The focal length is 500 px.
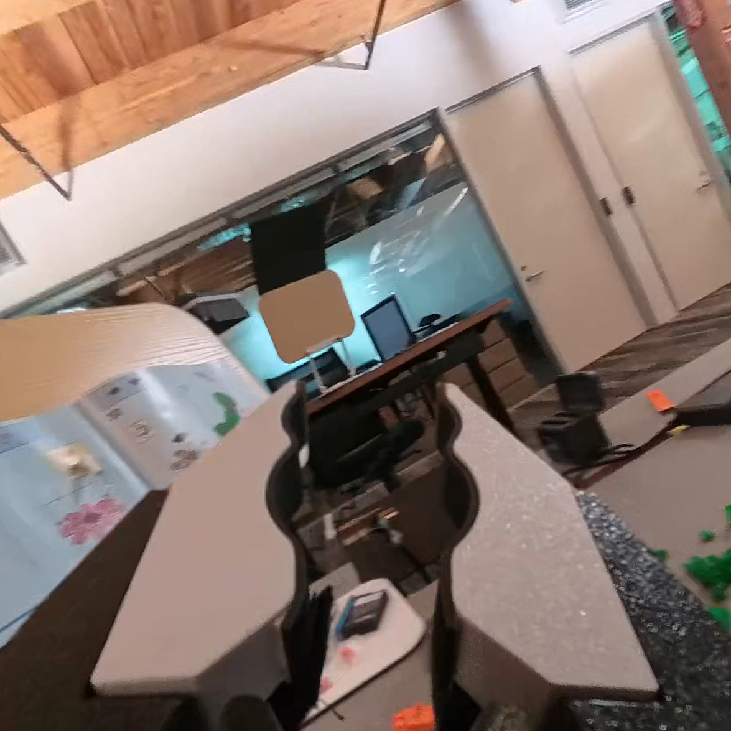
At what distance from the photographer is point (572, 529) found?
0.082 metres

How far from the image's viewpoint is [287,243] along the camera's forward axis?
1.623m

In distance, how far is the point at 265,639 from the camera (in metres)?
0.063

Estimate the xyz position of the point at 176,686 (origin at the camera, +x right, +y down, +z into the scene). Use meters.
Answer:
(-0.023, 0.040, 0.057)

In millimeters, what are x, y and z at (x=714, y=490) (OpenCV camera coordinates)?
(271, 100, 374)

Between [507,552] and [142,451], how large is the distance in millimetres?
368

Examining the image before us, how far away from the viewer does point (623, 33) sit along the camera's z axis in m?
4.737

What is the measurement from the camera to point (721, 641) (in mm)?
62

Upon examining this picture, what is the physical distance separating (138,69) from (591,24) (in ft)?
11.912

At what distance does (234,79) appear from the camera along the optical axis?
395.6 centimetres

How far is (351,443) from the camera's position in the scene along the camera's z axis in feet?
8.314

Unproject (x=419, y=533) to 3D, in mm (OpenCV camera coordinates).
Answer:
(64, 203, 565)

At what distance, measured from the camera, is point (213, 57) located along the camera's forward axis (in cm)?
394.2

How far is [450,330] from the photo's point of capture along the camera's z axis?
1.767 metres
